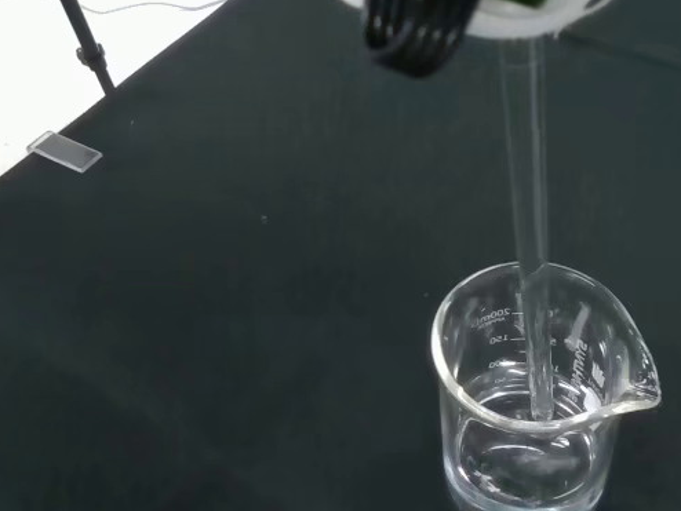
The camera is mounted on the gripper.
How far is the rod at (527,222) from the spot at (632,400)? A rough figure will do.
Best guess: 0.18 m.

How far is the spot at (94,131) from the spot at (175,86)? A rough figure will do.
Best guess: 0.06 m.

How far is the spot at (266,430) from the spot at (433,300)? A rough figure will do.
Best guess: 0.10 m.

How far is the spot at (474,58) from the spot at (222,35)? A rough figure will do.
Best guess: 0.18 m.

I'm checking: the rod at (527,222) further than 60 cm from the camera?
no

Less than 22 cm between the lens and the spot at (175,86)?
no

